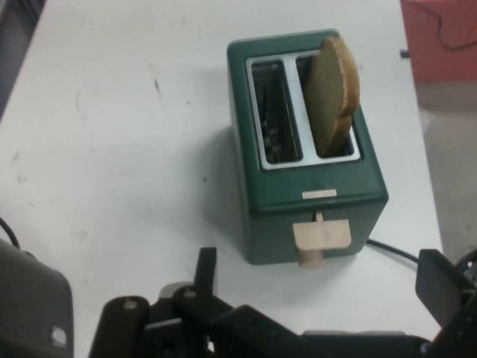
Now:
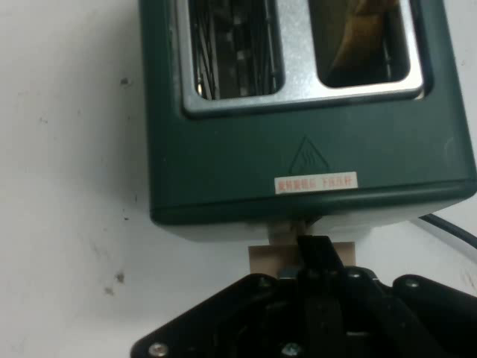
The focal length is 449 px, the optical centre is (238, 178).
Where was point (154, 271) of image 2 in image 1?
[226, 284]
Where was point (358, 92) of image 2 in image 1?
[333, 160]
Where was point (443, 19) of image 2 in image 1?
[366, 133]
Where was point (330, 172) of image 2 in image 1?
[325, 189]
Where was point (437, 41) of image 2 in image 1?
[364, 141]
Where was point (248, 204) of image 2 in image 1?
[291, 203]
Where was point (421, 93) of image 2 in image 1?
[360, 160]
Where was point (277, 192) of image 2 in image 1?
[303, 198]
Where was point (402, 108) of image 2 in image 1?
[352, 166]
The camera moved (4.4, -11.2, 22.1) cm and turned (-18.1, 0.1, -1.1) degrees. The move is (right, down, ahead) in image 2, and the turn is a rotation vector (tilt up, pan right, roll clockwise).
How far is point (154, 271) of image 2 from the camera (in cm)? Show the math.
In image 1: (226, 284)
Lens distortion: small
With the camera's turn undone = (226, 284) rotated by (18.1, -0.1, 1.1) degrees = (225, 140)
Shift in y = 140 − 271 = -131 px
Pixels from centre = 140 − 178 = -38 px
Depth = (focal length × move down − pixels from centre × move ahead) / shift = (449 × (-11.2) − (-38) × 22.1) / (-131) = (-5028.8 − (-839.8)) / (-131) = -4189 / (-131) = 32.0 cm
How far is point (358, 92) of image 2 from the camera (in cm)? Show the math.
In image 1: (333, 160)
Lens distortion: small
With the camera's turn undone = (333, 160) rotated by (18.1, -0.1, 1.1) degrees = (340, 13)
Shift in y = 13 − 92 = -79 px
Pixels from centre = 13 − 178 = -165 px
Depth = (focal length × move down − pixels from centre × move ahead) / shift = (449 × (-11.2) − (-165) × 22.1) / (-79) = (-5028.8 − (-3646.5)) / (-79) = -1382.3 / (-79) = 17.5 cm
